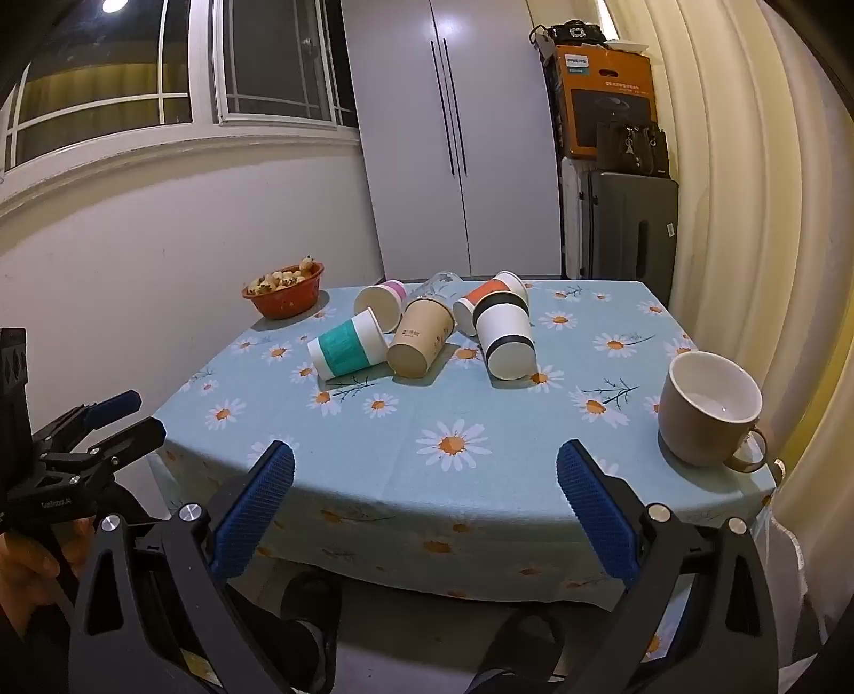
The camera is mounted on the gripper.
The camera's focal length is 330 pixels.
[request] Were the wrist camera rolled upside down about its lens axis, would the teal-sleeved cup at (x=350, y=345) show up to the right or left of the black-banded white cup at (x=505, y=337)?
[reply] right
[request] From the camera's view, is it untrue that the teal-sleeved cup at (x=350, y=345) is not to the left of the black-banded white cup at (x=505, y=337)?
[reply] yes
